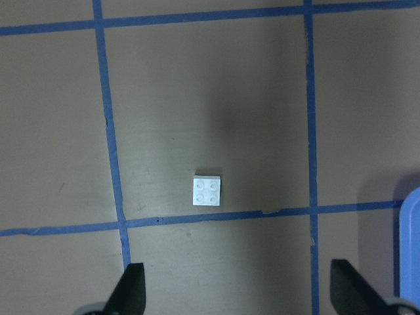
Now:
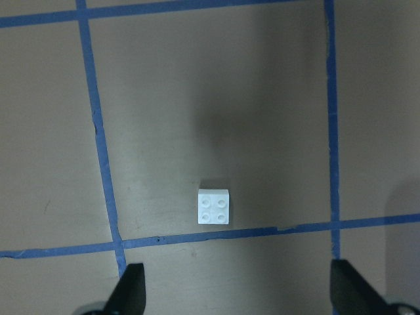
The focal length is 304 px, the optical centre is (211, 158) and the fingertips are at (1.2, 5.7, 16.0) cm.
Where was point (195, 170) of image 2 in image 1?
[192, 159]
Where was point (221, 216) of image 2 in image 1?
[213, 198]
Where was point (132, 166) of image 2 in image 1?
[137, 154]
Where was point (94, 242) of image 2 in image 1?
[101, 221]
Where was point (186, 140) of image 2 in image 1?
[185, 132]
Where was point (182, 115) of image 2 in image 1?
[182, 111]
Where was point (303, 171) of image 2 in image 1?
[286, 162]
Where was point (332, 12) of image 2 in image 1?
[311, 26]
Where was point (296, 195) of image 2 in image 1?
[280, 183]
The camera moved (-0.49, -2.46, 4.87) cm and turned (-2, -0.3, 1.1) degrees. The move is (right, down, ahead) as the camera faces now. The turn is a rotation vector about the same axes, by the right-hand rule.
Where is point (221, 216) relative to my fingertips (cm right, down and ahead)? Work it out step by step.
In image 1: (213, 198)
Lens distortion: small
With the camera's turn undone = (213, 198) rotated by (2, 0.3, -1.1) degrees = (215, 187)
Disparity in y = 187 - 216 = -29 px
Pixels from centre = 187 - 158 = 29 px
Depth = (focal length * move down - pixels from centre * move ahead) / disparity = (304 * (-2.46) - 29 * 4.87) / (-29) = (-747.84 - 141.23) / (-29) = -889.07 / (-29) = 30.7 cm
Right of the camera = (x - centre x) * depth / focal length = (221 - 211) * 30.7 / 304 = 1.0 cm
Down from the camera = (y - centre y) * depth / focal length = (216 - 158) * 30.7 / 304 = 5.9 cm
From the fingertips = (right, down, depth) - fingertips = (1.0, 5.9, 30.7) - (1.2, 5.7, 16.0) = (-0.2, 0.2, 14.7) cm
Between the fingers? no
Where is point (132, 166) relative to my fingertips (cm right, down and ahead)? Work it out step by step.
In image 1: (137, 154)
Lens distortion: small
With the camera's turn undone = (137, 154) rotated by (2, 0.3, -1.1) degrees = (138, 145)
Disparity in y = 145 - 166 = -21 px
Pixels from centre = 145 - 158 = -13 px
Depth = (focal length * move down - pixels from centre * move ahead) / disparity = (304 * (-2.46) - (-13) * 4.87) / (-21) = (-747.84 - (-63.31)) / (-21) = -684.53 / (-21) = 32.6 cm
Right of the camera = (x - centre x) * depth / focal length = (132 - 211) * 32.6 / 304 = -8.5 cm
Down from the camera = (y - centre y) * depth / focal length = (166 - 158) * 32.6 / 304 = 0.9 cm
From the fingertips = (right, down, depth) - fingertips = (-8.5, 0.9, 32.6) - (1.2, 5.7, 16.0) = (-9.7, -4.8, 16.6) cm
Between the fingers? no
